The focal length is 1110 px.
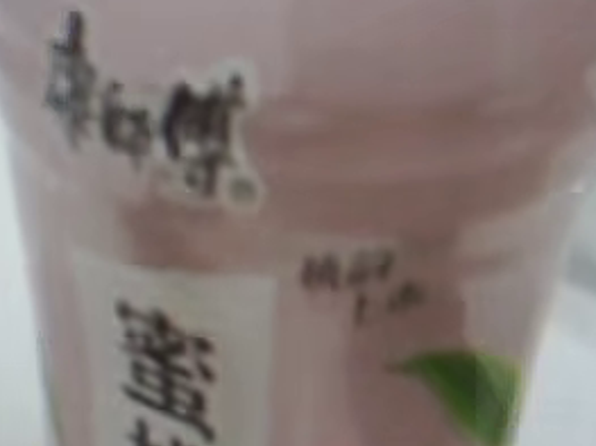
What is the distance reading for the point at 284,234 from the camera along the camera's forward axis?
0.095 m

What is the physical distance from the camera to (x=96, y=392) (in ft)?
0.378

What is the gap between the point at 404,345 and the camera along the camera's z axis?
0.345ft

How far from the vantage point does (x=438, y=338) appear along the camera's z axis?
107mm

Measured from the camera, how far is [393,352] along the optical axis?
0.345ft

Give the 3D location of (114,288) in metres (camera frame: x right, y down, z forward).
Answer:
(-0.017, 0.006, 0.104)

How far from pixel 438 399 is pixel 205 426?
0.023m

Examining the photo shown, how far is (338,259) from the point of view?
97 millimetres

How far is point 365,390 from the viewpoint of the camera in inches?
4.21

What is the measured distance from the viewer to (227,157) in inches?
3.61

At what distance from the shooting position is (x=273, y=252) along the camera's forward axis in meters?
0.096

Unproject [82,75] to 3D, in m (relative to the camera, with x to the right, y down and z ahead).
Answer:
(-0.018, -0.012, 0.093)

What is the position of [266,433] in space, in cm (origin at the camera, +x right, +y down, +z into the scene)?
(-0.3, 2.1, 10.8)
